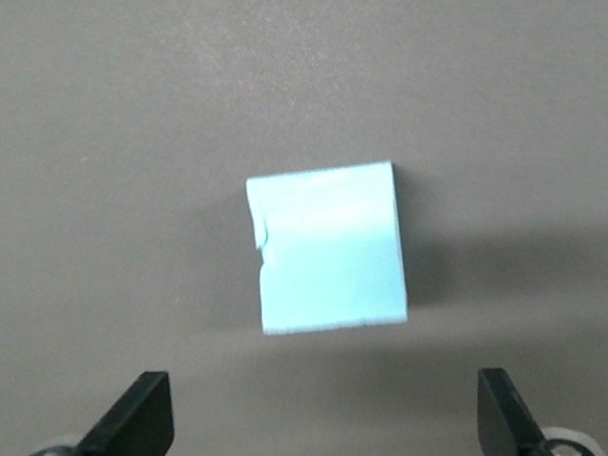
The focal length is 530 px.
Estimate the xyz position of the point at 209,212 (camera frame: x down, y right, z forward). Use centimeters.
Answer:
(-0.8, -4.7, 27.2)

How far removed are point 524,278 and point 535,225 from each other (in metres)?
0.027

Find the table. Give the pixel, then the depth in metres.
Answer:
[600,37], 0.232 metres

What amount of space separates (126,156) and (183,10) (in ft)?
0.258

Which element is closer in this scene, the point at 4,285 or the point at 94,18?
the point at 94,18

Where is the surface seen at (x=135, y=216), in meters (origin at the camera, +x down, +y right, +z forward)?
(-0.006, -0.086, 0.279)

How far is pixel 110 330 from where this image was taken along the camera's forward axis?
0.946 feet

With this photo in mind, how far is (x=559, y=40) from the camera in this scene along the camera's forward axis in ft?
0.772

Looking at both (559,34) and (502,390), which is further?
(559,34)

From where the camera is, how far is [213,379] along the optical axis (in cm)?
28.3

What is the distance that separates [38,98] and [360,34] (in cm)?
16.7

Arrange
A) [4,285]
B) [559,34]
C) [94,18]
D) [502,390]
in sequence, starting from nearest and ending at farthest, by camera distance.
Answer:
[502,390]
[559,34]
[94,18]
[4,285]

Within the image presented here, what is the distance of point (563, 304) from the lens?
250 millimetres

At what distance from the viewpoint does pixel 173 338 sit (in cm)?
28.4

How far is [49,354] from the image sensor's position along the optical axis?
295mm

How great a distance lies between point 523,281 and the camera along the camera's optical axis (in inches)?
9.92

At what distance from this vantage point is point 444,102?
24.8 cm

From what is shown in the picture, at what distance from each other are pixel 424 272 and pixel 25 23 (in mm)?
237
